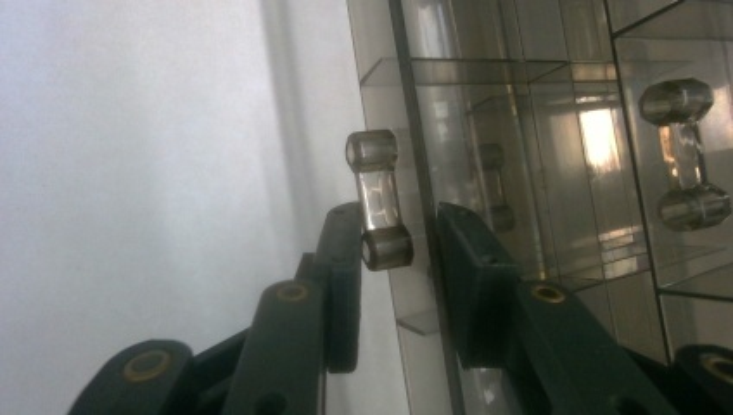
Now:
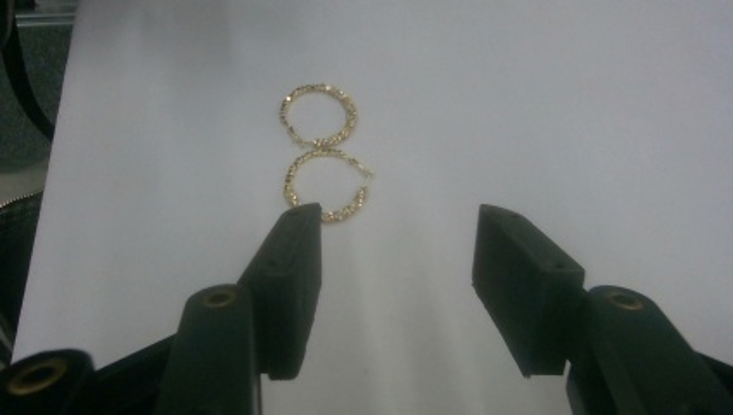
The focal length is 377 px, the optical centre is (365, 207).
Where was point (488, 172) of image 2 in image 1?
out of view
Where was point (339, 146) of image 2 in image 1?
out of view
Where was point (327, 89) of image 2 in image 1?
out of view
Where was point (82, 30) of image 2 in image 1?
out of view
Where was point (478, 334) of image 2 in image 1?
out of view
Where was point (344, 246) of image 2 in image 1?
out of view
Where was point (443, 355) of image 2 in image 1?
out of view
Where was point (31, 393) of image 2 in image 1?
on the gripper
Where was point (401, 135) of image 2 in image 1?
out of view
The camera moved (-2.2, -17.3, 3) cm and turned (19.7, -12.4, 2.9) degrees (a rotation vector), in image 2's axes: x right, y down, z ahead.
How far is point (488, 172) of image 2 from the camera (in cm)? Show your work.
In image 1: out of view, so can't triangulate
Depth by eye ~ 22.0 cm
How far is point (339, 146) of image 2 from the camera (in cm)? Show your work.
In image 1: out of view, so can't triangulate
Depth by eye ~ 21.3 cm
